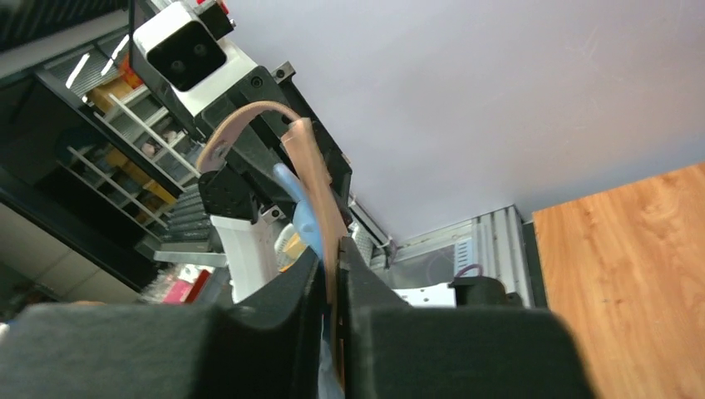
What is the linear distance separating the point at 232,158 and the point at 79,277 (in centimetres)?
421.1

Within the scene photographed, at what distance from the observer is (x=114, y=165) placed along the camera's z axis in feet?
13.345

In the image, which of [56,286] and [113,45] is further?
[113,45]

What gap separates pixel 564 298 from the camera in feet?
1.729

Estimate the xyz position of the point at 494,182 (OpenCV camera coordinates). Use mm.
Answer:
(283, -29, 697)

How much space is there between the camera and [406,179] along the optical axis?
0.743m

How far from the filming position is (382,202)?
2.611 feet

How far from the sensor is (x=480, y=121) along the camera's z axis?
0.623 m

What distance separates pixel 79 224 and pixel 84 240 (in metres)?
0.184

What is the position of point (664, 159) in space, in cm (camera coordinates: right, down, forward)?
(51.9, -6.3, 58.2)

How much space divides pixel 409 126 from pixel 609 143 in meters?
0.333

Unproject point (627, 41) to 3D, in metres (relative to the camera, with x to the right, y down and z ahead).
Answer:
(0.390, -0.218, 0.496)

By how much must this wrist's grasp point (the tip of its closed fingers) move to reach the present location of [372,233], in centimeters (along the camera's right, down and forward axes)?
(6.1, 6.6, 68.8)

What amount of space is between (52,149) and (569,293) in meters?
4.767

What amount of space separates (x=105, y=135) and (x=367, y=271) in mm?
4673

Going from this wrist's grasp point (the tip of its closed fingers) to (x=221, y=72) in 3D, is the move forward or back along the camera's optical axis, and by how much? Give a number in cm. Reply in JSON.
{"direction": "forward", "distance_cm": 8.9}

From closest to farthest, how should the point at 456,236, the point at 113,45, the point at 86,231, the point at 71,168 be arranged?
the point at 456,236
the point at 86,231
the point at 71,168
the point at 113,45

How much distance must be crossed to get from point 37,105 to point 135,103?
3.150 ft

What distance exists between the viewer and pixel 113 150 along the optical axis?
4040 millimetres

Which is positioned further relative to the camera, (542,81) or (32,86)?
(32,86)

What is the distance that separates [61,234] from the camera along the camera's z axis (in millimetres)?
3293

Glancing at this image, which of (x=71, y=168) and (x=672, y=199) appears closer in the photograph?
(x=672, y=199)

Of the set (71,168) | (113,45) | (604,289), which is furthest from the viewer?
(113,45)

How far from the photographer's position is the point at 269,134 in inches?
9.16

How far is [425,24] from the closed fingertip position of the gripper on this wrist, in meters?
0.501

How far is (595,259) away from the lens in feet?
1.764

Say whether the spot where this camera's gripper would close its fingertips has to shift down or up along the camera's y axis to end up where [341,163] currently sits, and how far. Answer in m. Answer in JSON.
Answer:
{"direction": "up", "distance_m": 0.045}
